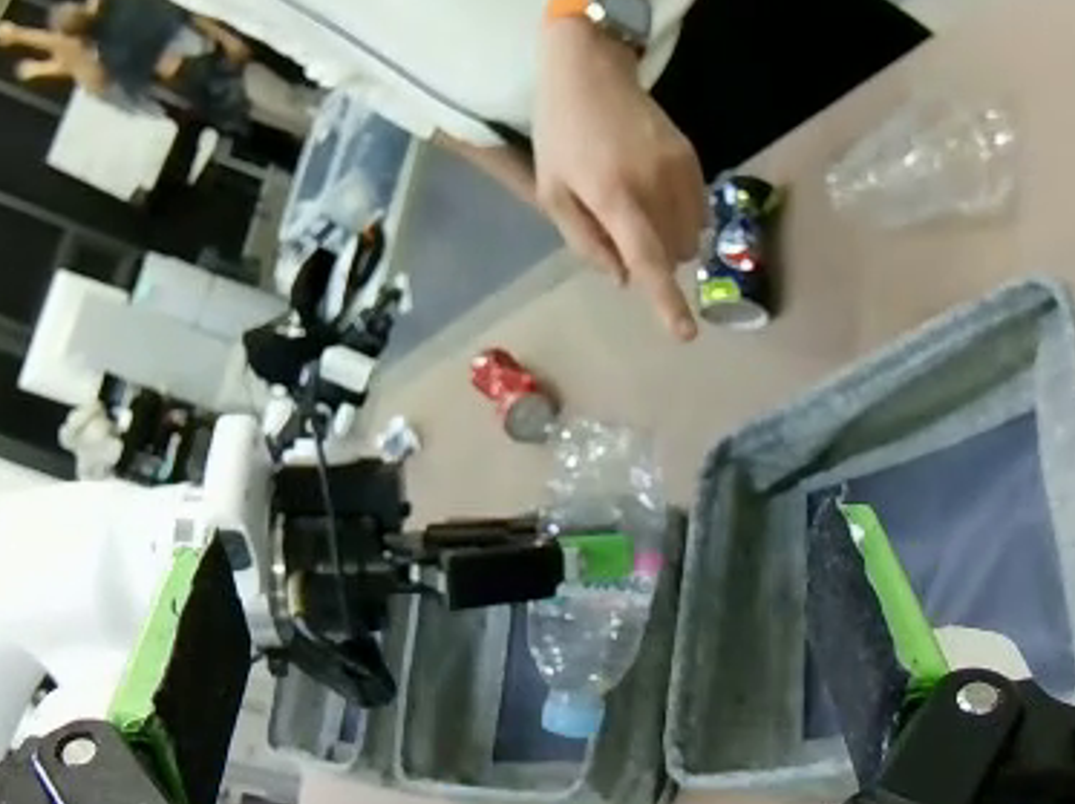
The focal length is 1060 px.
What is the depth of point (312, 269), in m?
2.106
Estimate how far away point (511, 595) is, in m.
0.499
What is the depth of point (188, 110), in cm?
466.3
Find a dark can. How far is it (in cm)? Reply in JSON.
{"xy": [733, 257], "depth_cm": 74.9}
